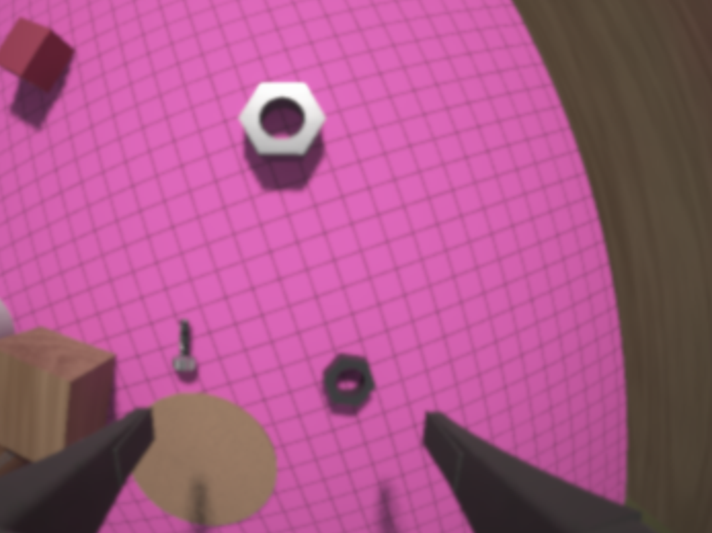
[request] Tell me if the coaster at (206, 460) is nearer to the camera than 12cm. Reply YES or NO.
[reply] NO
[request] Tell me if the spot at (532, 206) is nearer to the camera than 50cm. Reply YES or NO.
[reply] YES
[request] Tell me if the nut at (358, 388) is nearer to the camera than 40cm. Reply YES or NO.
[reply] YES
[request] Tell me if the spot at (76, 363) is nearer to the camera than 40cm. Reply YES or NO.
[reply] YES
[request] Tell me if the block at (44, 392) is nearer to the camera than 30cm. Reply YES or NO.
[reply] YES
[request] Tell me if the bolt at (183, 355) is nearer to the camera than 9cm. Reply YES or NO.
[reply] NO
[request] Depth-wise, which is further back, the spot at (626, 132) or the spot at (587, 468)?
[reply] the spot at (626, 132)
